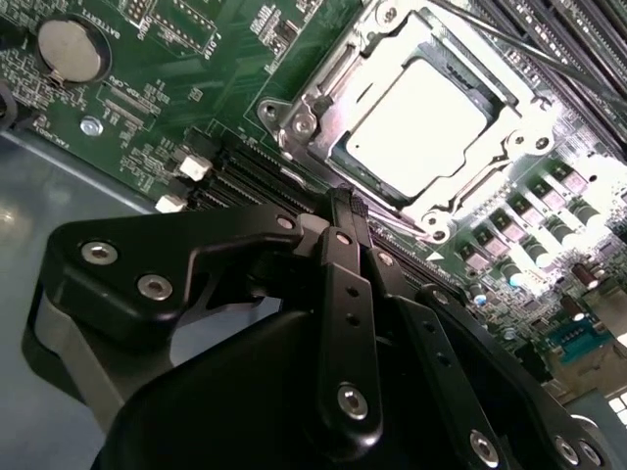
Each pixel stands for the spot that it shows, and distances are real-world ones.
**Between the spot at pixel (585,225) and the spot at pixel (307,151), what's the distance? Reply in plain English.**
A string stretched from the spot at pixel (585,225) to the spot at pixel (307,151) would measure 12.7 cm.

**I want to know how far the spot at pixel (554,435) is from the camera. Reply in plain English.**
The camera sees the spot at pixel (554,435) at a depth of 7.9 cm.

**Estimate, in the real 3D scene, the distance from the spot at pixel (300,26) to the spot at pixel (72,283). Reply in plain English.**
Between the spot at pixel (300,26) and the spot at pixel (72,283), the distance is 10.9 cm.

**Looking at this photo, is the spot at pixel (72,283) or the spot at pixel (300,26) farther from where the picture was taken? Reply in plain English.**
Between the spot at pixel (72,283) and the spot at pixel (300,26), the greater distance from the camera belongs to the spot at pixel (300,26).

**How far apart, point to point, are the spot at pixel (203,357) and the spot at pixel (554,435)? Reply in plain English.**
In the real scene, the spot at pixel (203,357) and the spot at pixel (554,435) are separated by 7.3 cm, point to point.

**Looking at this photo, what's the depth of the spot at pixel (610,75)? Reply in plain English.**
The distance between the camera and the spot at pixel (610,75) comes out to 14.1 cm.

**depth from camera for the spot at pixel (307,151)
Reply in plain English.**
The spot at pixel (307,151) is at a depth of 15.2 cm.

